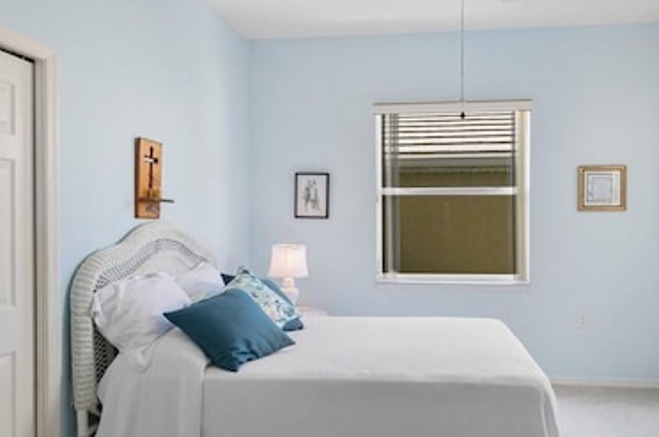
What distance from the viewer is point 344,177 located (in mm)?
4575

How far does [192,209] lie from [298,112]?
1416 mm

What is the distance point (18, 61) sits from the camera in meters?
2.24

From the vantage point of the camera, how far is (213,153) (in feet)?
13.2

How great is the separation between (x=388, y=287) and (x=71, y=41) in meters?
2.87

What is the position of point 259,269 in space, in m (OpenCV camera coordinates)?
(-0.57, 0.43, 4.69)

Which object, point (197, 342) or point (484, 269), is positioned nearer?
point (197, 342)

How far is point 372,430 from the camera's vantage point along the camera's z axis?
2.22 metres

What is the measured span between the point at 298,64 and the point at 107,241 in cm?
248

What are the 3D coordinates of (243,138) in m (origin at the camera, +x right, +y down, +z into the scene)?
(-0.68, -0.64, 4.59)

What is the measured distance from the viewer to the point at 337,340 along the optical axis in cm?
285

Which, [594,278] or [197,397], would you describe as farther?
[594,278]

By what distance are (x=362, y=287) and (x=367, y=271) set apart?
0.14m

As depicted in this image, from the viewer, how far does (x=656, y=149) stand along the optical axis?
13.3 ft

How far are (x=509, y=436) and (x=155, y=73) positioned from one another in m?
2.57

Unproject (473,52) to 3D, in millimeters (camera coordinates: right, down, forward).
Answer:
(1129, -1292, 4321)

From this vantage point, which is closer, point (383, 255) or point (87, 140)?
point (87, 140)

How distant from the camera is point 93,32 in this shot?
2.63m

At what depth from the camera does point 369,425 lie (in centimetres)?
222

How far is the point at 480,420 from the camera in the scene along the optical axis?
84.4 inches

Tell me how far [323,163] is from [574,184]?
198cm
